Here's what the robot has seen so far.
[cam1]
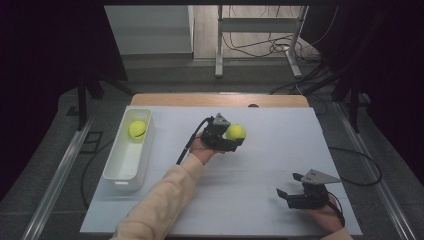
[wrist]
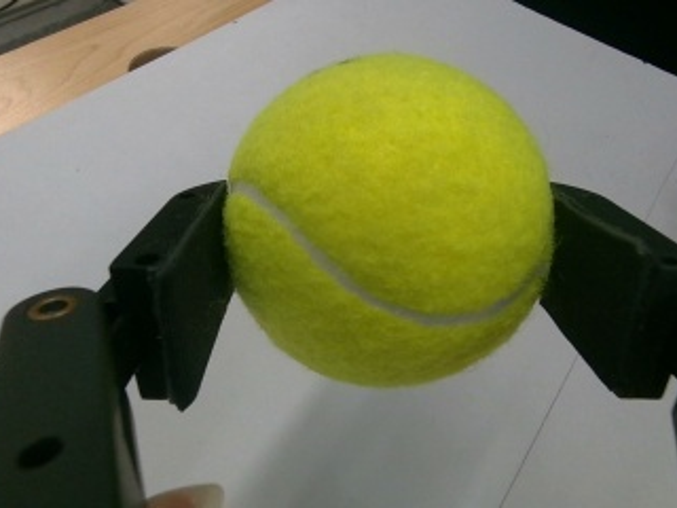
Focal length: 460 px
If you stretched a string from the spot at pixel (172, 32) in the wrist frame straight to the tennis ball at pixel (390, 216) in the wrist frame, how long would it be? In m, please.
0.351 metres
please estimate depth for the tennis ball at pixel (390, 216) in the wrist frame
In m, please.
0.078 metres
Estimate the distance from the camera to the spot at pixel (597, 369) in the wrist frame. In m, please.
0.089 metres
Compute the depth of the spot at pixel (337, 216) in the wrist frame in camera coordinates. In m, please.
0.080 metres
